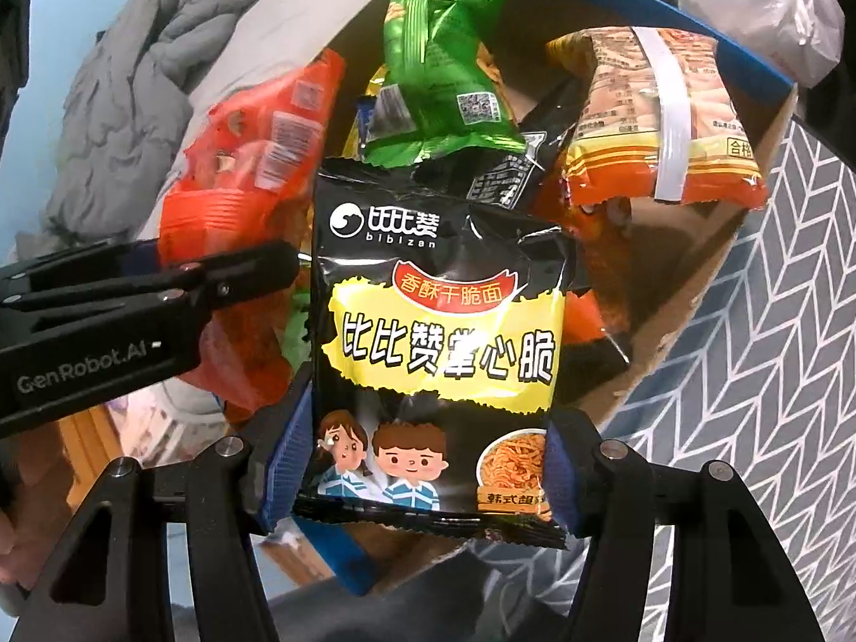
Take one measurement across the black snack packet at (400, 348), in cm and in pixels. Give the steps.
Physical size ~ 6.3 cm
Opposite edges: (314, 341), (559, 362)
Size in pixels = sqrt((559 - 314)**2 + (362 - 341)**2) = 246 px
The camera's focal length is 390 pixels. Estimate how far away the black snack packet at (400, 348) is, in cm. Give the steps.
Depth = focal length * physical size / size in pixels = 390 * 6.3 / 246 = 10.0 cm
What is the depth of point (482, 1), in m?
0.14
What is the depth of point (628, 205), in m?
0.19
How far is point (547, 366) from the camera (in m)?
0.09
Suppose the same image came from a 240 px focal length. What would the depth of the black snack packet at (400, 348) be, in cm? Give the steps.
Depth = focal length * physical size / size in pixels = 240 * 6.3 / 246 = 6.1 cm
